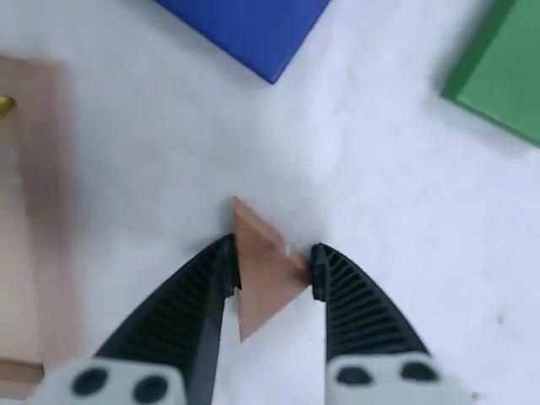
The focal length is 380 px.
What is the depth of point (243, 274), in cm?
12.6
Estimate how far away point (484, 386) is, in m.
0.152
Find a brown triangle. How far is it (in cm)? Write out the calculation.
Position in the image: (274, 276)
Edges: (239, 269), (306, 265)
Size in pixels = sqrt((306 - 239)^2 + (269 - 265)^2) = 67 px
Actual size: about 2.2 cm
Depth = focal length * actual size / size in pixels = 380 * 2.2 / 67 = 12.5 cm
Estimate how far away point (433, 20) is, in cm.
10.4
